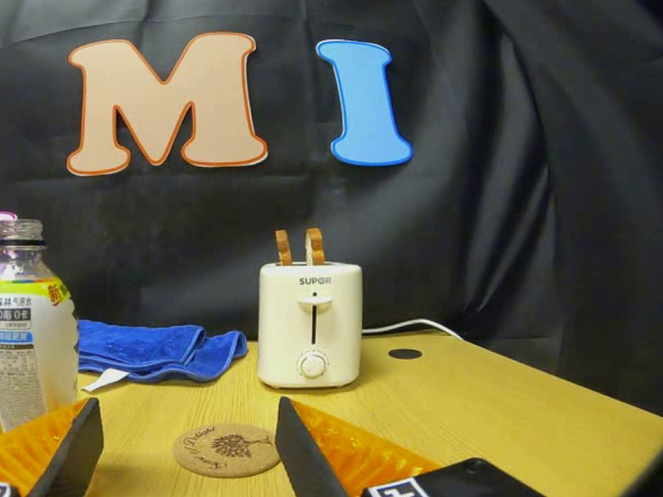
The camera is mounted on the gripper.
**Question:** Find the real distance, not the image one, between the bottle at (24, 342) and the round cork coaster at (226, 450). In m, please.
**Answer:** 0.209 m

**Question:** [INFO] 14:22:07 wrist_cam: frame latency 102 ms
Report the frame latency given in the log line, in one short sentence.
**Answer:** The frame latency is 102 ms.

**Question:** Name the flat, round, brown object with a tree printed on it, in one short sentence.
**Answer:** It is a cork coaster.

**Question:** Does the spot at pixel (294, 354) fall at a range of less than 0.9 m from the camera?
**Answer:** yes

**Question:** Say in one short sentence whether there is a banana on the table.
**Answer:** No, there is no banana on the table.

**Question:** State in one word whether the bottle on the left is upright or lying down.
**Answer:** Upright

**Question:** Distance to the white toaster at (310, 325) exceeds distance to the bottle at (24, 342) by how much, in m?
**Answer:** 0.296 m

